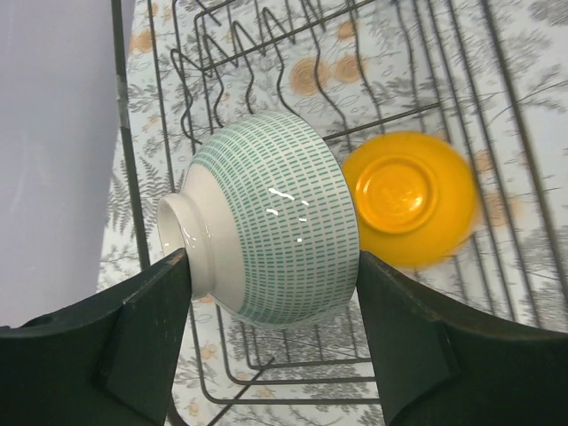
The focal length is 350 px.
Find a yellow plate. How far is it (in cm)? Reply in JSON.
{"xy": [411, 184], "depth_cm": 22.2}
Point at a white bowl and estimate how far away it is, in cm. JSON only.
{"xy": [261, 215], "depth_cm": 13.0}
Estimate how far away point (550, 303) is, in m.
0.256
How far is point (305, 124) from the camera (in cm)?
14.9
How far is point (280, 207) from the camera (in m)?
0.130
